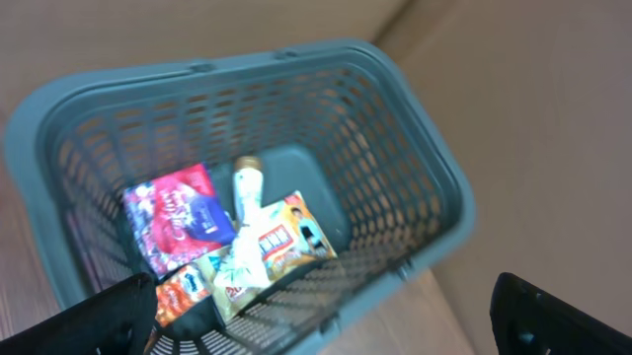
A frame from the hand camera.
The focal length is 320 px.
Pixel (163, 111) closer than 22 centimeters to the lens?
A) No
B) Yes
-> A
Say the depth of pixel (351, 143).
A) 34.4 centimeters
B) 53.2 centimeters
-> B
Give me the depth of pixel (58, 272).
A) 14.9 centimeters
B) 21.1 centimeters
C) 10.5 centimeters
D) 7.5 centimeters
-> B
Estimate depth: pixel (507, 245).
A) 28.0 centimeters
B) 102.0 centimeters
C) 194.8 centimeters
D) 53.4 centimeters
-> D
How far is pixel (163, 111) to pixel (560, 228)?
A) 54.8 centimeters
B) 113.1 centimeters
C) 26.6 centimeters
D) 12.9 centimeters
-> A
